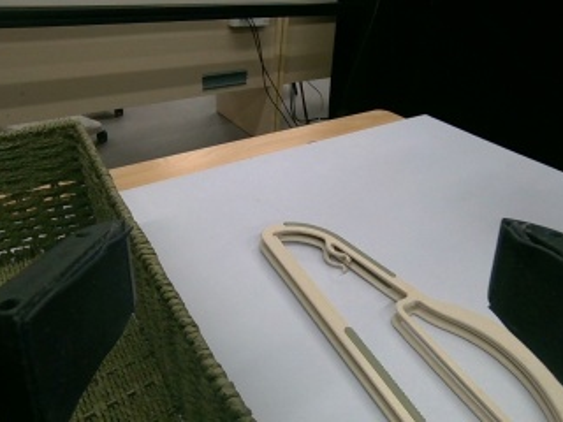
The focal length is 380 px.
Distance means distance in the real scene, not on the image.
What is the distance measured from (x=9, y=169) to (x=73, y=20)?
940 millimetres

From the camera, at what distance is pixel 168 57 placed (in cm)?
141.7

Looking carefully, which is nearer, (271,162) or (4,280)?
(4,280)

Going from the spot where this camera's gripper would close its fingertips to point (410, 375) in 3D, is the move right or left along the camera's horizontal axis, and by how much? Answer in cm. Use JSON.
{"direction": "right", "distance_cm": 8.8}

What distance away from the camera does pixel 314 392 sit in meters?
0.264

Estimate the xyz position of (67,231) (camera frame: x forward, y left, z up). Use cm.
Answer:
(35.5, 20.3, -1.9)

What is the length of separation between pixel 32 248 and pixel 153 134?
173.2cm

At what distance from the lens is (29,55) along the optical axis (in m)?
1.167

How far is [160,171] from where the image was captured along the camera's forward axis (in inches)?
20.50

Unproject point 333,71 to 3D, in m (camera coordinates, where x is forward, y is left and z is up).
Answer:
(1.574, -0.212, 0.575)

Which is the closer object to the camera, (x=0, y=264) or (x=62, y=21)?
(x=0, y=264)

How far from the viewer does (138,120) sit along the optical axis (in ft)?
6.865

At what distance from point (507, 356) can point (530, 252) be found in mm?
273

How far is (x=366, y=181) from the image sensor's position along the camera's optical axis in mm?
510

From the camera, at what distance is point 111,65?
132.2 cm

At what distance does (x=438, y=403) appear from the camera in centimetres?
26.6

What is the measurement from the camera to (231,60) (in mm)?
1576

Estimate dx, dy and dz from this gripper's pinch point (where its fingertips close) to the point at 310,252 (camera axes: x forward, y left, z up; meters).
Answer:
(0.271, -0.022, -0.034)

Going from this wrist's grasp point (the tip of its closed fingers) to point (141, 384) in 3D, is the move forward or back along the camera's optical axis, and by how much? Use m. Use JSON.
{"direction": "forward", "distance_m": 0.138}

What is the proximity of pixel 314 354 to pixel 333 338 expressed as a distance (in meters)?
0.022

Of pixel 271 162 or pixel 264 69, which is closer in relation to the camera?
pixel 271 162

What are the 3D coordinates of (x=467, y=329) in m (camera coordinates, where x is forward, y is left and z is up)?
(0.319, -0.154, -0.098)

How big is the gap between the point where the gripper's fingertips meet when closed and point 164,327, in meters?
0.115

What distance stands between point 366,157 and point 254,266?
292mm

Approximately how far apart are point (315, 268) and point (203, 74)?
136.5cm

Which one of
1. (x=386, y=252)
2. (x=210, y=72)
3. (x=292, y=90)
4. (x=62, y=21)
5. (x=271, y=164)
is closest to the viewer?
(x=386, y=252)

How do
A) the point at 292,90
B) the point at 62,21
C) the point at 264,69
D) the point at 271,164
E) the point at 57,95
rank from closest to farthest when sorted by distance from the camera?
the point at 271,164 < the point at 62,21 < the point at 57,95 < the point at 264,69 < the point at 292,90
